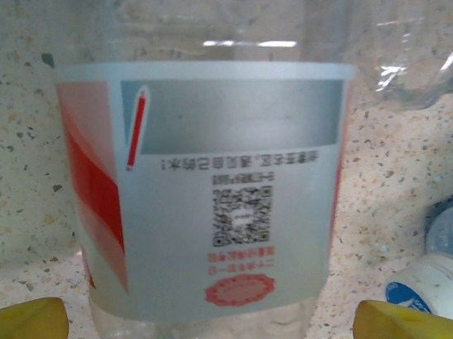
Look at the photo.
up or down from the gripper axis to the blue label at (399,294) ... Down.
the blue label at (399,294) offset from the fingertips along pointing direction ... 0.031 m.
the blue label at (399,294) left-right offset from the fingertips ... 0.077 m right.
